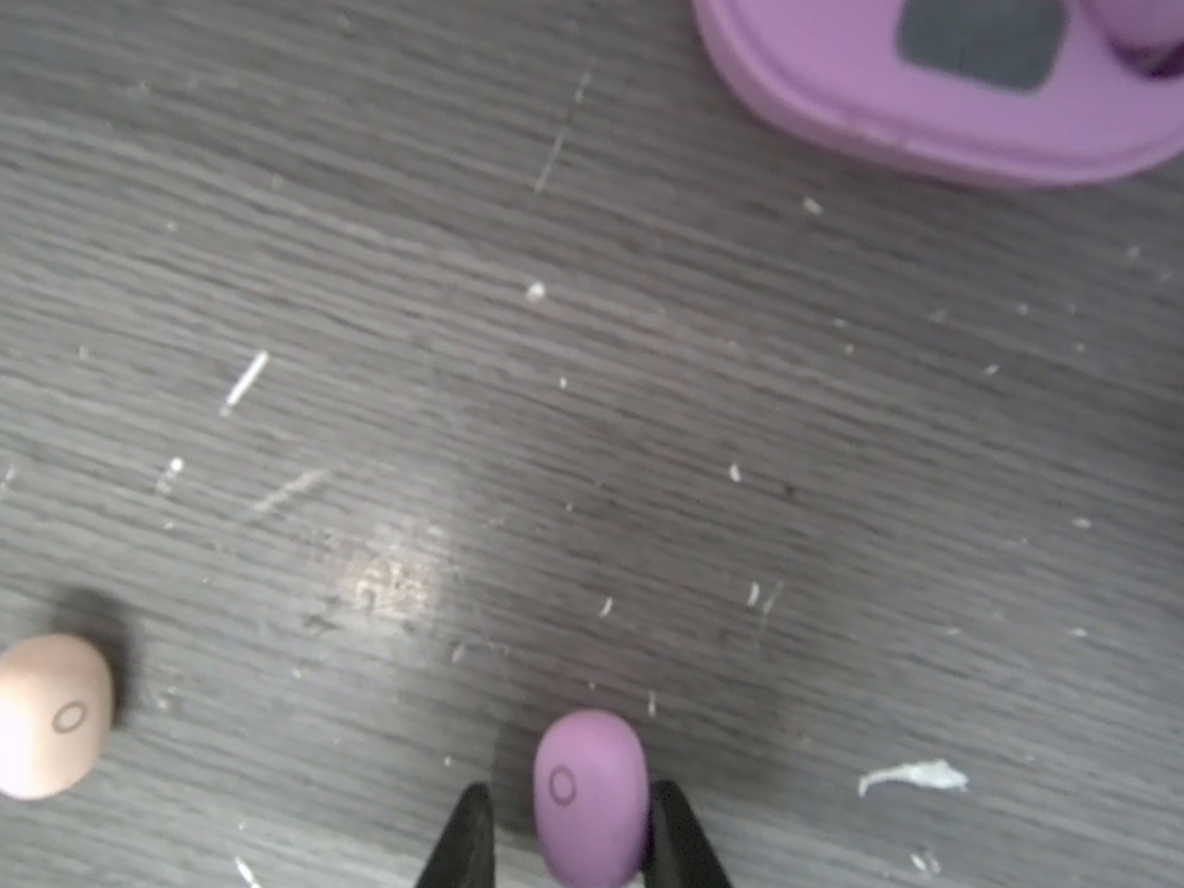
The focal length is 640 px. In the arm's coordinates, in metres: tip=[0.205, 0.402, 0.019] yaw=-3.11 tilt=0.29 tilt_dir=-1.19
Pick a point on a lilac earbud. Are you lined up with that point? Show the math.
Lilac earbud: pixel (590, 802)
Going straight down, the gripper lands at: (565, 815)
Gap right in the image ≈ 0.004 m
Gap up in the image ≈ 0.007 m
Image right, in the arm's axes = (cos(yaw), sin(yaw)) = (cos(-3.11), sin(-3.11)) = (-1.000, -0.032)
Image up, in the arm's axes = (-sin(yaw), cos(yaw)) = (0.032, -1.000)
Move = gap right × image right + gap up × image up = 0.004 × (-1.000, -0.032) + 0.007 × (0.032, -1.000) = (-0.004, -0.007) m
New position = tip + move = (0.205, 0.402) + (-0.004, -0.007) = (0.201, 0.395) m
Distance to move = √((-0.004)² + (-0.007)²) = 0.008 m
Lined up (within 0.02 m)? 0.008 < 0.02, so yes
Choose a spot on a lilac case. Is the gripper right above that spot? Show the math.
Lilac case: pixel (786, 111)
Going straight down, the gripper lands at: (565, 815)
Gap right in the image ≈ 0.025 m
Gap up in the image ≈ 0.088 m
Image right, in the arm's axes = (cos(yaw), sin(yaw)) = (cos(-3.11), sin(-3.11)) = (-1.000, -0.032)
Image up, in the arm's axes = (-sin(yaw), cos(yaw)) = (0.032, -1.000)
Move = gap right × image right + gap up × image up = 0.025 × (-1.000, -0.032) + 0.088 × (0.032, -1.000) = (-0.022, -0.089) m
New position = tip + move = (0.205, 0.402) + (-0.022, -0.089) = (0.183, 0.313) m
Distance to move = √((-0.022)² + (-0.089)²) = 0.092 m
Lined up (within 0.02 m)? 0.092 ≥ 0.02, so no
